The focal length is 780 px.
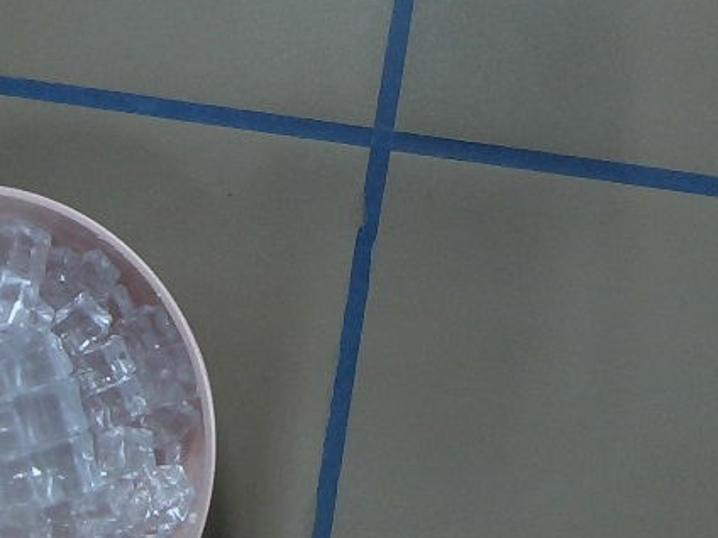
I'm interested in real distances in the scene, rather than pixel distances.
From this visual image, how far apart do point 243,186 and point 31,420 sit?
147 mm

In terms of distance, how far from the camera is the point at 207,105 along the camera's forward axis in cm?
39.6

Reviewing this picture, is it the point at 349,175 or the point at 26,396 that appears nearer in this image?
the point at 26,396

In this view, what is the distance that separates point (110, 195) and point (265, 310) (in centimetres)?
9.8

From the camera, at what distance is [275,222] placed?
1.292 feet

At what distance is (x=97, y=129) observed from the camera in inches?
15.61

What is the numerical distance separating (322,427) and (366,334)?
51 millimetres

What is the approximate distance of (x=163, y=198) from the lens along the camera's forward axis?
39.5 cm

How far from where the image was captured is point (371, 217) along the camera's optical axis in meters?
0.393

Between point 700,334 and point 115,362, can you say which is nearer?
point 115,362

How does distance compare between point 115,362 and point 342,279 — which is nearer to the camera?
point 115,362

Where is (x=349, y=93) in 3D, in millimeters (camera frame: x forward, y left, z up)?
(396, 5, 89)

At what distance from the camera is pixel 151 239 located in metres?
0.394

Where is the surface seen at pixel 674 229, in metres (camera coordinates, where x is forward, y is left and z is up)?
(0.391, -0.156, 0.020)

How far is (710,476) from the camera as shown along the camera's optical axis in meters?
0.387

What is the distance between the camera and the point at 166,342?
1.129 feet

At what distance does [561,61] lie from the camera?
0.395 m

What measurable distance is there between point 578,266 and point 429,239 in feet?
0.245

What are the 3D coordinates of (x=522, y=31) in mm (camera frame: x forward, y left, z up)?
(396, -83, 121)

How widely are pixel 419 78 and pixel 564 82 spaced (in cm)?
7.3

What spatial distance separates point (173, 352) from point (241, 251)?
75mm
